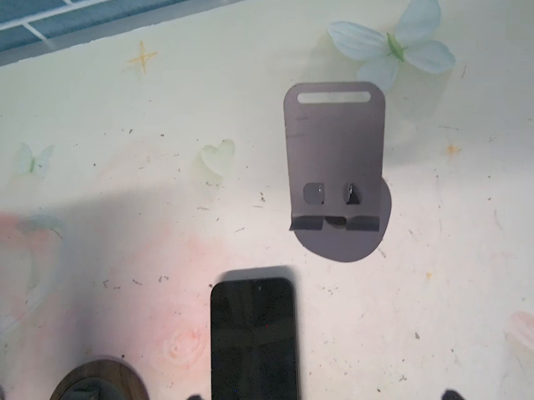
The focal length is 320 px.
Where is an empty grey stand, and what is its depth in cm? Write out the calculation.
Position in the image: (335, 154)
Opposite edges: (288, 174), (382, 170)
Apparent span = sqrt((382 - 288)^2 + (174 - 170)^2) = 94 px
True span: about 6.0 cm
Distance from the camera = focal length * true span / apparent span = 320 * 6.0 / 94 = 20.4 cm
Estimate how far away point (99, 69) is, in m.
0.34
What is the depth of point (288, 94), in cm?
18.5
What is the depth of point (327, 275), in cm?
26.8
